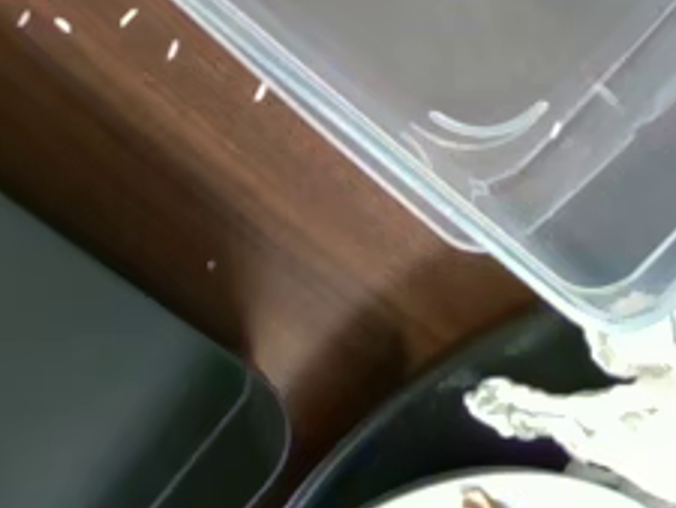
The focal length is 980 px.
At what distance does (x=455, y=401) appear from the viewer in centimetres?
34.3

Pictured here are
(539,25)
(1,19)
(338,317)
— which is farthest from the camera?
(338,317)

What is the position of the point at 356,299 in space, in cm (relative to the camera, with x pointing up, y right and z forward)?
(-1.5, 0.6, 33.6)

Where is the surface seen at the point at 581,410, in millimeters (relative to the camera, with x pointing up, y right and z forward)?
(-51, 79, 327)

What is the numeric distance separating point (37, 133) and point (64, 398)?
90mm

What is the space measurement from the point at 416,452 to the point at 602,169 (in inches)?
4.60

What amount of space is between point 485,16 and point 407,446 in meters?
0.15

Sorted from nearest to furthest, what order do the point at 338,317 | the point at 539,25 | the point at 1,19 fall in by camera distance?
1. the point at 1,19
2. the point at 539,25
3. the point at 338,317

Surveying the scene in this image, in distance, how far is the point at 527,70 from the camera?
1.040 feet

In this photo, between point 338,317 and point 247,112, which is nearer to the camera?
point 247,112

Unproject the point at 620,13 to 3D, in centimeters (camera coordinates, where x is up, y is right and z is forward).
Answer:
(7.8, 9.1, 31.6)

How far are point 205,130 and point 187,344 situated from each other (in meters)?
0.07

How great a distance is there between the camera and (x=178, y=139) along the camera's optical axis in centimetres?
31.2

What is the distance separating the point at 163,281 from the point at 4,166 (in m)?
0.06

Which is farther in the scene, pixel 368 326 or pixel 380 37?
pixel 368 326

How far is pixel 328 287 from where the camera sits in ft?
1.09

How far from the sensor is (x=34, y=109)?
303 mm

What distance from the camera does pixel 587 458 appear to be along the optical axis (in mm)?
334

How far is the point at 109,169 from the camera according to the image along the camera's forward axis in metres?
0.31

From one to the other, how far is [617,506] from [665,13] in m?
0.17

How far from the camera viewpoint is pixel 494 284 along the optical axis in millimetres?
342

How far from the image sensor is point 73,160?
0.31 metres

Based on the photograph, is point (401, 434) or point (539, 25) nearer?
point (539, 25)
